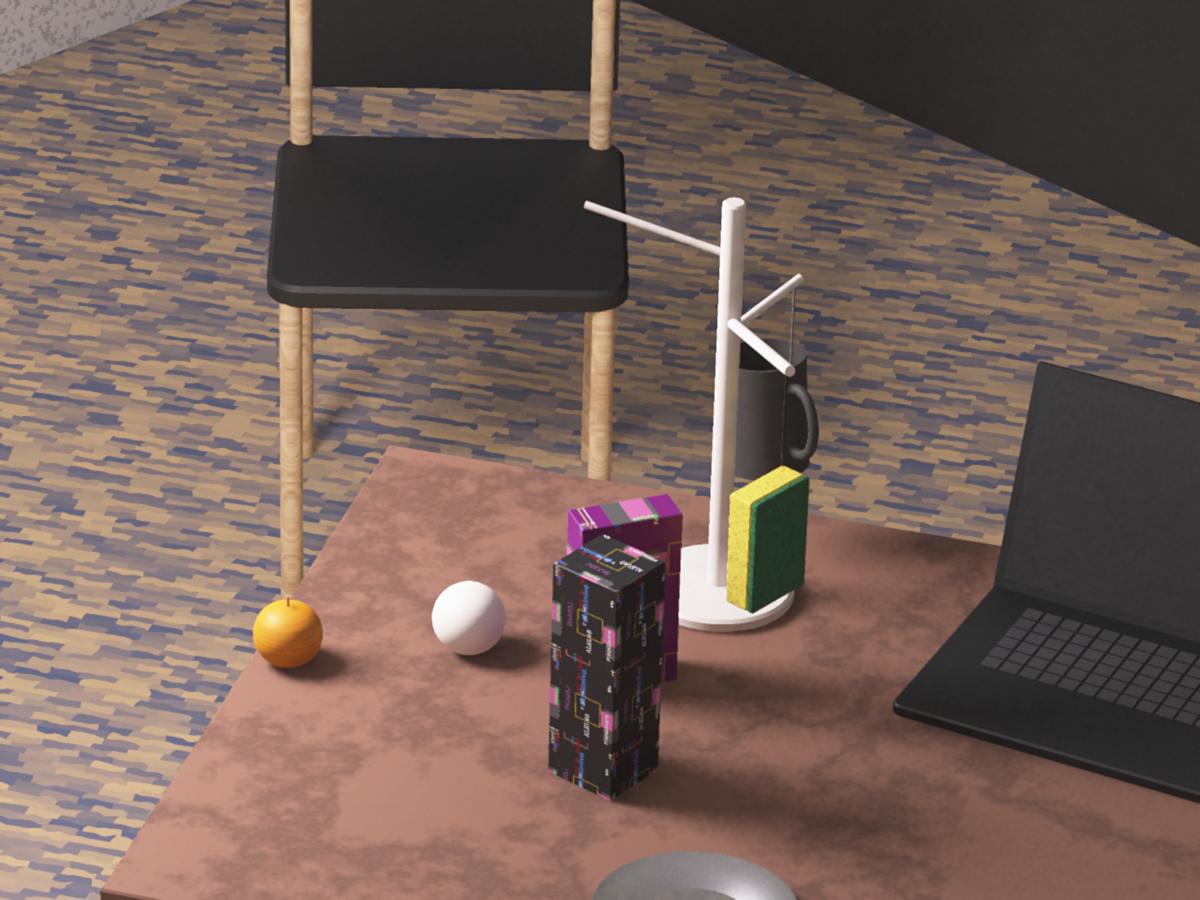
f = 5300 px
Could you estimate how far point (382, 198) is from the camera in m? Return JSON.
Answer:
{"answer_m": 6.60}
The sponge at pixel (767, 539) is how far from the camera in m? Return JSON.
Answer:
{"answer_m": 4.66}
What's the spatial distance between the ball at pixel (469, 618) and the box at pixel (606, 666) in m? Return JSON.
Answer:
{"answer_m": 0.26}
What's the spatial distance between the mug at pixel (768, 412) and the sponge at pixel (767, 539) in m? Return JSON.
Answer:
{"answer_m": 0.26}
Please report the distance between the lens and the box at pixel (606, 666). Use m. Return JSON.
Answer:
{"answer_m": 4.56}
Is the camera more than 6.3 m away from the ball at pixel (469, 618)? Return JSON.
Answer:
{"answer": false}
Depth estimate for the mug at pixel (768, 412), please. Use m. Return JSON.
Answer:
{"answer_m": 4.90}
